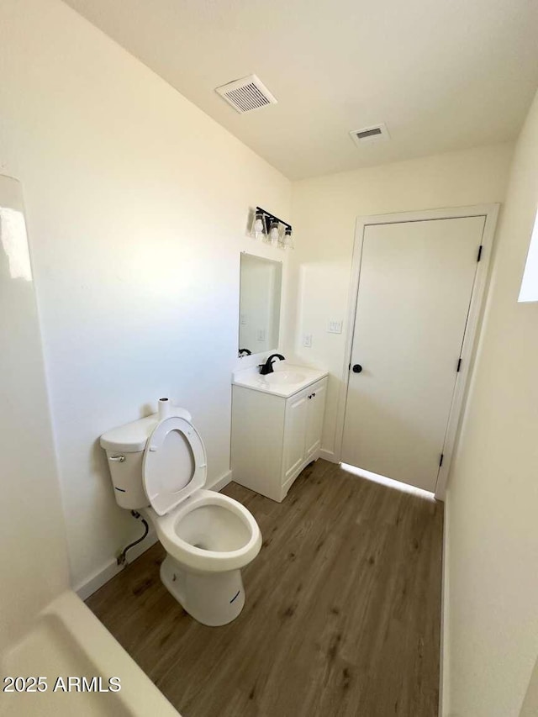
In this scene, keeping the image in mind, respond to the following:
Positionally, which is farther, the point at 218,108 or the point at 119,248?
the point at 218,108

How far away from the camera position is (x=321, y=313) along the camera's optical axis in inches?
99.2

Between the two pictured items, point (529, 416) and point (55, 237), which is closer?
point (529, 416)

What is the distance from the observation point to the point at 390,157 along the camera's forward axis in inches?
78.5

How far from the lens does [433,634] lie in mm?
1309

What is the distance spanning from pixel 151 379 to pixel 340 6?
67.7 inches

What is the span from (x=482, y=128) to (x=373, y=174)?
679 mm

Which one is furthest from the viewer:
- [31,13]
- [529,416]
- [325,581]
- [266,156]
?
[266,156]

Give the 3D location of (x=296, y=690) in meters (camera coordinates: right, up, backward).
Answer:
(0.11, -1.28, -1.10)

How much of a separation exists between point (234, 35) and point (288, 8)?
9.6 inches

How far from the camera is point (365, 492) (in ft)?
7.41

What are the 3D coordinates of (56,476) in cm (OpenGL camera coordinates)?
(-90, -50, -121)

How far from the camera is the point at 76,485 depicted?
51.3 inches

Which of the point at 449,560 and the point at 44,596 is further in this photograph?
the point at 449,560

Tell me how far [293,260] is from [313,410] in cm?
135

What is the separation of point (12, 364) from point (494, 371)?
1.91 metres

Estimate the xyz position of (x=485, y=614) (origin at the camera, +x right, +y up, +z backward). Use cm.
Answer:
(60, -71, -79)

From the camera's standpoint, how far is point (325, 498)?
2.17 m

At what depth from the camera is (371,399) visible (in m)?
2.37

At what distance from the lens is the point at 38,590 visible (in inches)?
48.0

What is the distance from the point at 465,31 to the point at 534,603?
1.77 metres

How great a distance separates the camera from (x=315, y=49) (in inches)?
46.8

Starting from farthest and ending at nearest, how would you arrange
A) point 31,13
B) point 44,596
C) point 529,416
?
1. point 44,596
2. point 31,13
3. point 529,416
